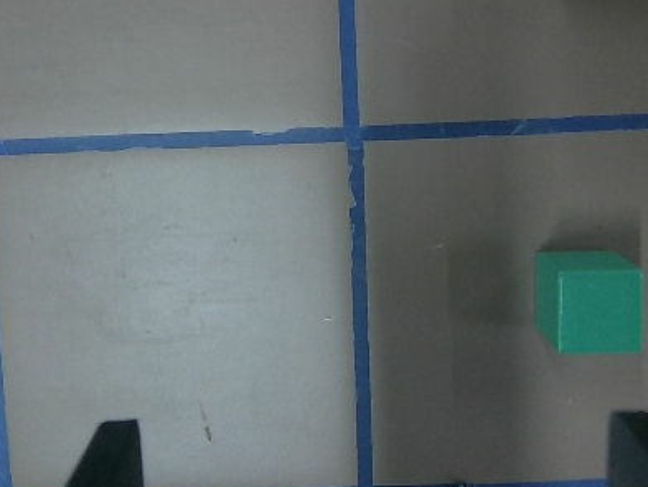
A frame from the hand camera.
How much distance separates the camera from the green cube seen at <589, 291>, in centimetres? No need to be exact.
44
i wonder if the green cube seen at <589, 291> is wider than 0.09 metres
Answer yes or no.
No.
